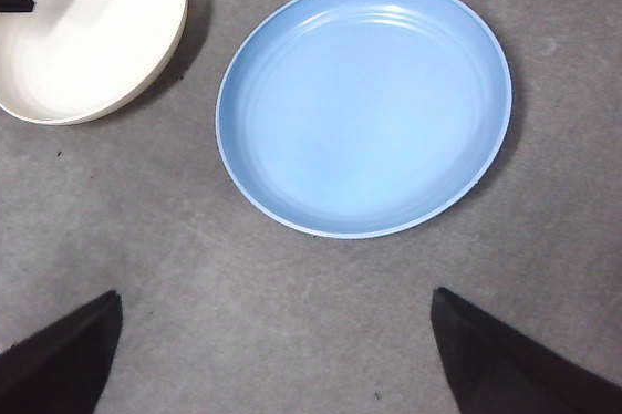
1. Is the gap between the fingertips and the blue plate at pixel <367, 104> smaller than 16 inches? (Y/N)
Y
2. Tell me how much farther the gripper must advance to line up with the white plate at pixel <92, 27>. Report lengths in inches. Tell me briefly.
14.8 inches.
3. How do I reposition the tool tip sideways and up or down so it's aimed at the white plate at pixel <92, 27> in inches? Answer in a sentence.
6.6 inches to the left and 1.6 inches up should do it.
